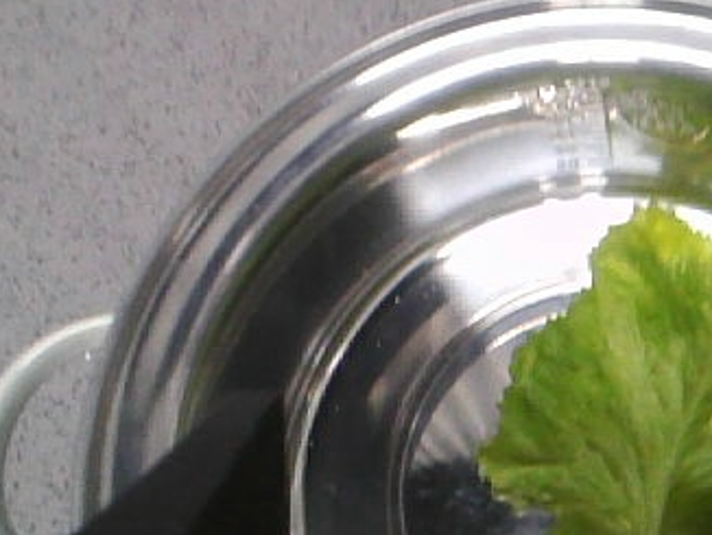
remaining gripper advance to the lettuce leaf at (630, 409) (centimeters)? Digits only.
16.4
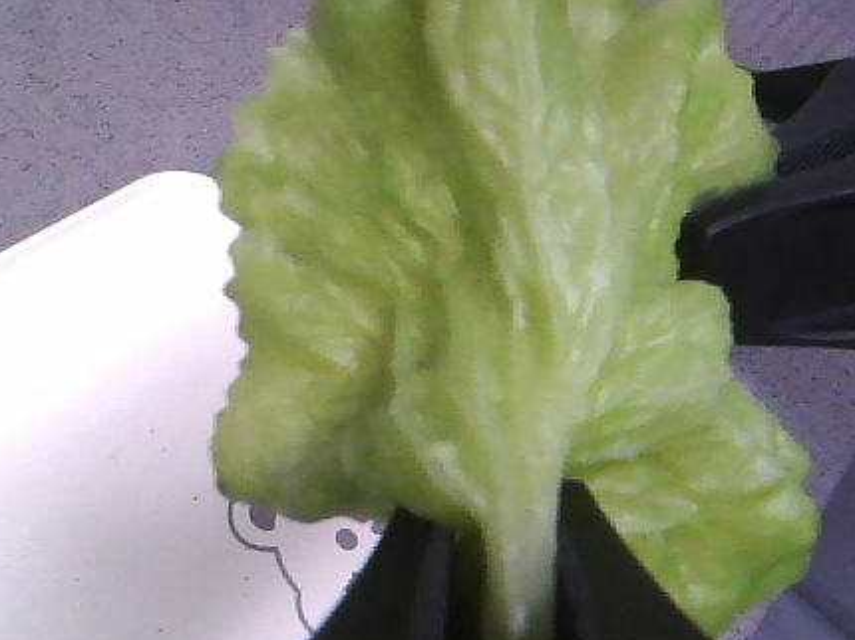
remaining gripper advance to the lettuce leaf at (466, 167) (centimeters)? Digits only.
1.5
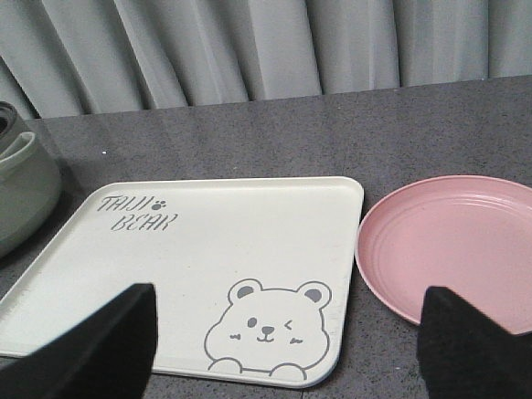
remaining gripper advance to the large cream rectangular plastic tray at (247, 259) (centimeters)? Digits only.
33.2
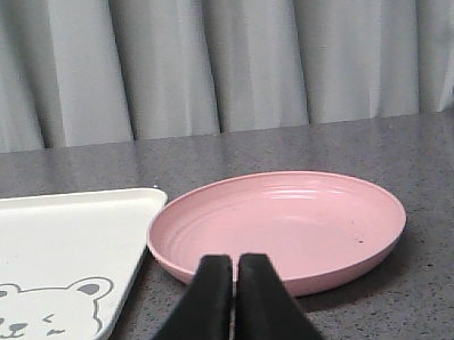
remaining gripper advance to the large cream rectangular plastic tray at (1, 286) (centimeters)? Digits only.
26.4
